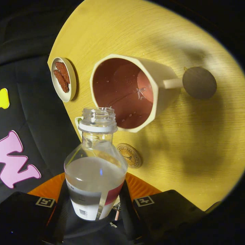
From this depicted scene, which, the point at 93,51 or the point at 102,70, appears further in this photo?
the point at 93,51

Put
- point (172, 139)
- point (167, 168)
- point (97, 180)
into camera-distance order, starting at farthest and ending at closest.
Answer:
point (167, 168), point (172, 139), point (97, 180)

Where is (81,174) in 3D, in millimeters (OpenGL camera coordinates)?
(-32, -50, -77)

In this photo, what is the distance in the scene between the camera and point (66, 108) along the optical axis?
481 millimetres

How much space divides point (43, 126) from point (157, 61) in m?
0.635

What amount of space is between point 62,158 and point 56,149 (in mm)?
75

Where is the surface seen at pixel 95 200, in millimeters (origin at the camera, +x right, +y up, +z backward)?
(-20, -86, -79)

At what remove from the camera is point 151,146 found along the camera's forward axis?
23.8cm

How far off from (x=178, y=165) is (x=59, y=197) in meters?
0.225

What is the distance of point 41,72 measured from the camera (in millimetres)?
553

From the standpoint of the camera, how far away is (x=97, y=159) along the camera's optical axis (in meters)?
0.087

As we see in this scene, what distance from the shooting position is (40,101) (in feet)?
1.719

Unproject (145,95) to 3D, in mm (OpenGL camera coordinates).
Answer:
(41, 53, -186)

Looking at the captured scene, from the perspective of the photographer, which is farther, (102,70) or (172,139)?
(172,139)

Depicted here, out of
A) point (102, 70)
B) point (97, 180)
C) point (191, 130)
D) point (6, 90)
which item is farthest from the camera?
point (6, 90)

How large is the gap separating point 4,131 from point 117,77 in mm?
683

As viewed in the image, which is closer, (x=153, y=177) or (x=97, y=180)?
(x=97, y=180)

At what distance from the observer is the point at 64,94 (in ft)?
1.302

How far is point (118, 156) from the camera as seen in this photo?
99 mm

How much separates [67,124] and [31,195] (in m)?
0.616

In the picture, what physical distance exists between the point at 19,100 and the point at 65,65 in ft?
1.546

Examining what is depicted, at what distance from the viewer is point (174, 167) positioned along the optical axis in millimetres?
212

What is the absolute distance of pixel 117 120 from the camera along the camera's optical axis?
0.407 ft
